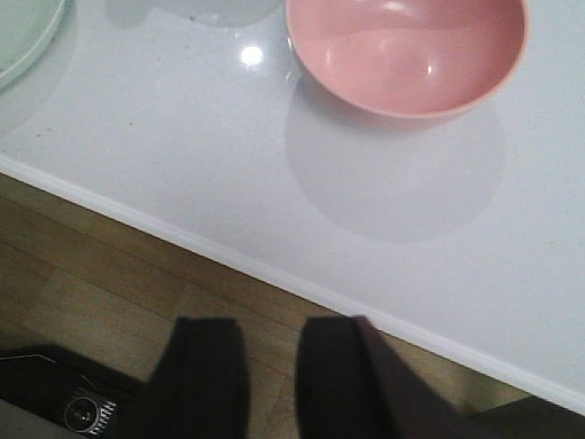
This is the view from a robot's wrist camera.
Need to know the nearer one: the spot at pixel x=115, y=260 or the spot at pixel x=277, y=221. the spot at pixel x=277, y=221
Estimate the extra distance from the camera to the spot at pixel x=156, y=280 compared with the spot at pixel x=294, y=289. about 32.0 in
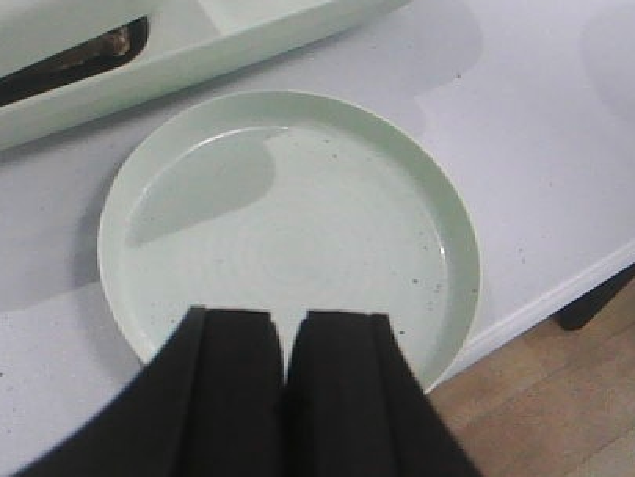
Need to know the nearer one: the spot at pixel x=624, y=432 or the spot at pixel x=447, y=372. the spot at pixel x=447, y=372
Estimate the extra distance from the camera to the spot at pixel x=281, y=0 compared with the spot at pixel x=333, y=336. about 11.2 in
